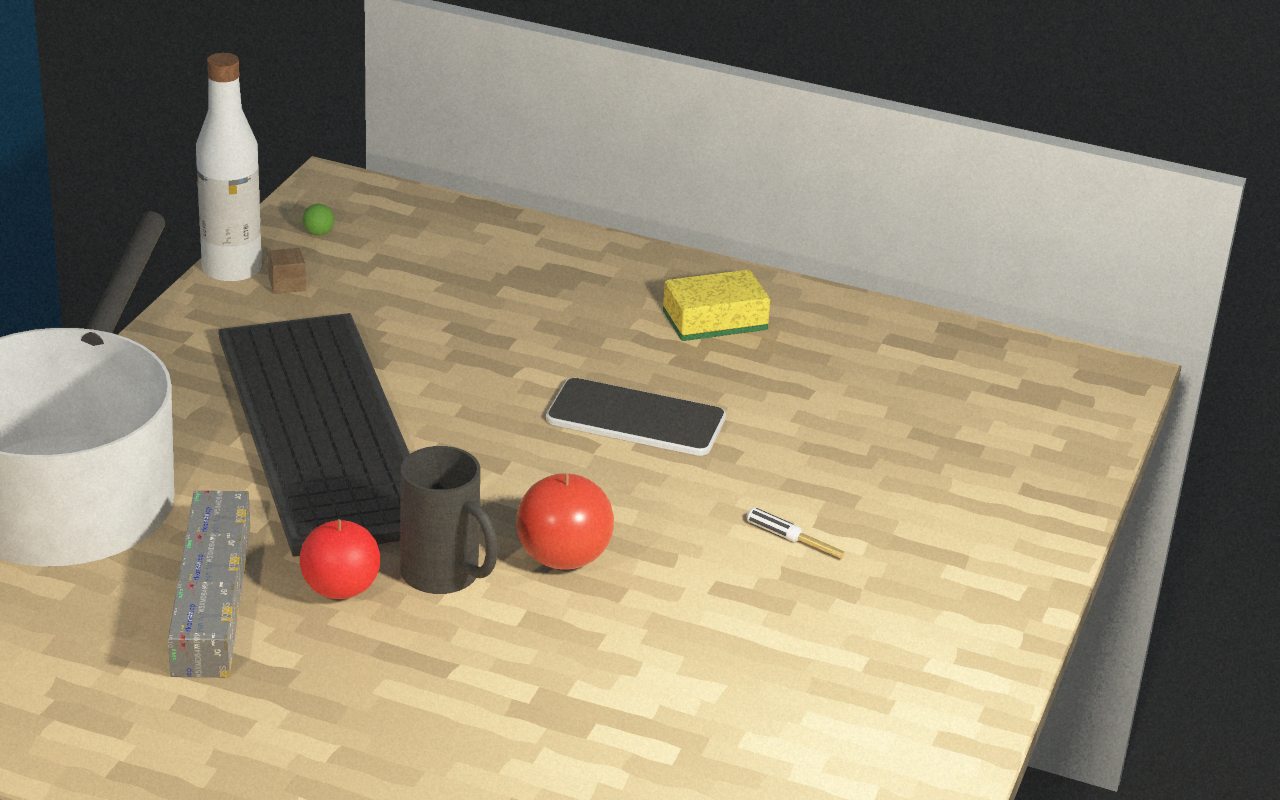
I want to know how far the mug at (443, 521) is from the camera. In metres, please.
2.11
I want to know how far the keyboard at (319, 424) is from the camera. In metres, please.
2.32
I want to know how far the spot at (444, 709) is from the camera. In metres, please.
2.03
